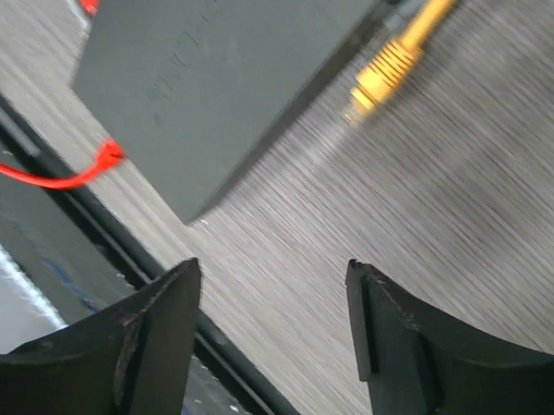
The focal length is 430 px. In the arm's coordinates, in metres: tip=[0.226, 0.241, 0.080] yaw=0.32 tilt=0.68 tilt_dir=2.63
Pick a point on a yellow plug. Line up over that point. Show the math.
Yellow plug: at (380, 78)
Spot straight below the gripper: (345, 209)
Gap right in the picture ≈ 0.017 m
Gap up in the picture ≈ 0.062 m
Picture right, in the arm's axes = (cos(yaw), sin(yaw)) = (cos(0.32), sin(0.32)) = (0.949, 0.315)
Picture up, in the arm's axes = (-sin(yaw), cos(yaw)) = (-0.315, 0.949)
Move = gap right × picture right + gap up × picture up = 0.017 × (0.949, 0.315) + 0.062 × (-0.315, 0.949) = (-0.003, 0.064) m
Target = tip + move = (0.226, 0.241) + (-0.003, 0.064) = (0.223, 0.305) m
Length of the move = √((-0.003)² + 0.064²) = 0.064 m
Lined up before the move (within 0.02 m)? 0.064 ≥ 0.02, so no
